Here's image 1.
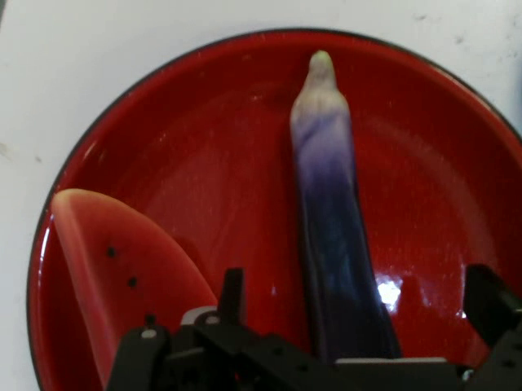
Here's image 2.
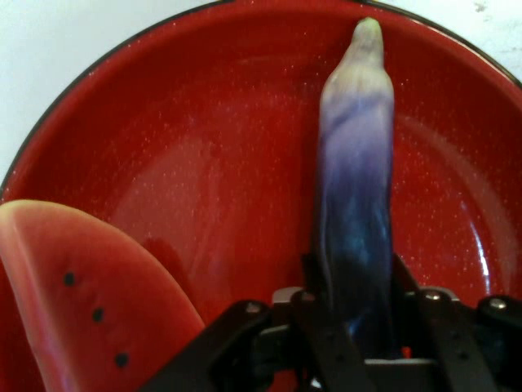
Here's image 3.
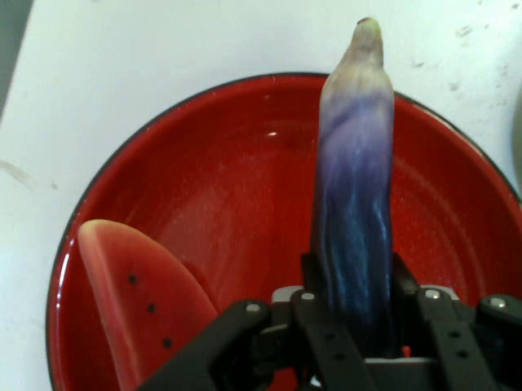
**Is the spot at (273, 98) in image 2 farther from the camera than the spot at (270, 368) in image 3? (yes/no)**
yes

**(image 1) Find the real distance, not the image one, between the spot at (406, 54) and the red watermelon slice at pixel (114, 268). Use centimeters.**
approx. 16.6 cm

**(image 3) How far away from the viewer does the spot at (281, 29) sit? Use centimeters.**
approx. 31.4 cm

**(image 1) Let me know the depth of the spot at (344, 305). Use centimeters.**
approx. 21.4 cm

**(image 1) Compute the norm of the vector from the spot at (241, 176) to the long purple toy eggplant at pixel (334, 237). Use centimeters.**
approx. 6.9 cm

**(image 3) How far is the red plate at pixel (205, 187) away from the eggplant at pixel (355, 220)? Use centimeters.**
approx. 14.4 cm

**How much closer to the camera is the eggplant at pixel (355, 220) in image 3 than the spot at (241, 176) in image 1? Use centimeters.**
10.9 cm

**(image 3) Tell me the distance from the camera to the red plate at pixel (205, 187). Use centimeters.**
approx. 28.7 cm

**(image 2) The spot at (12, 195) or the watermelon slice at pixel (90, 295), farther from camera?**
the spot at (12, 195)

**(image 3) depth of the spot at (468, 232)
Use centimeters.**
approx. 25.9 cm

